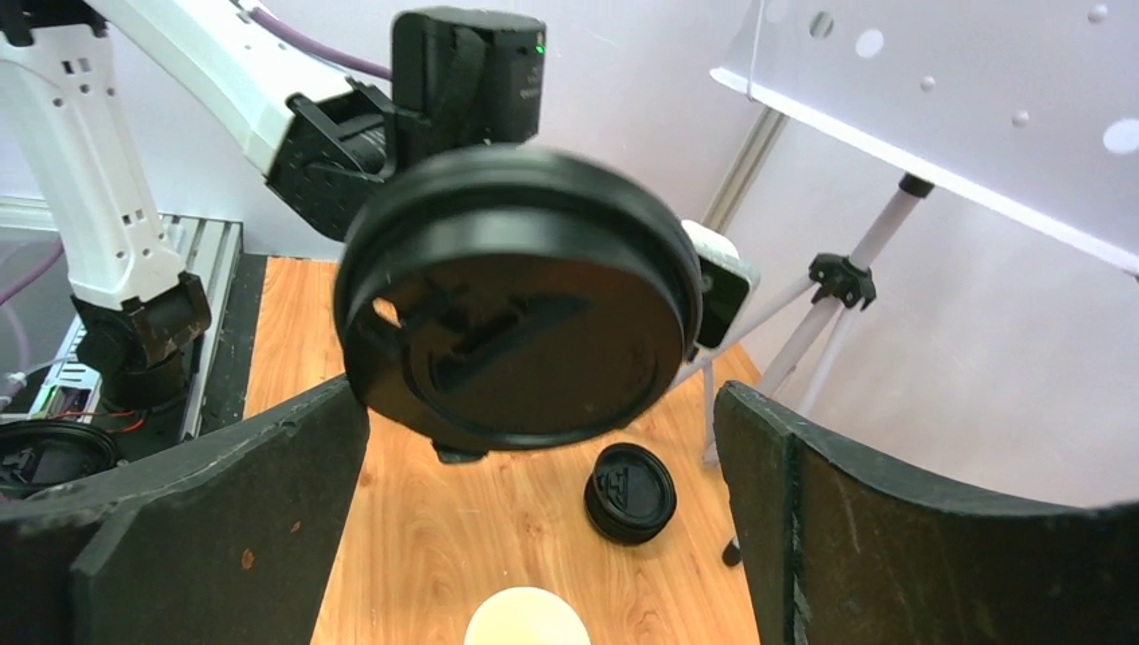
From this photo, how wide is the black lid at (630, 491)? 9.0 centimetres.
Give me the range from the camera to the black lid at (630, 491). 60.0 centimetres.
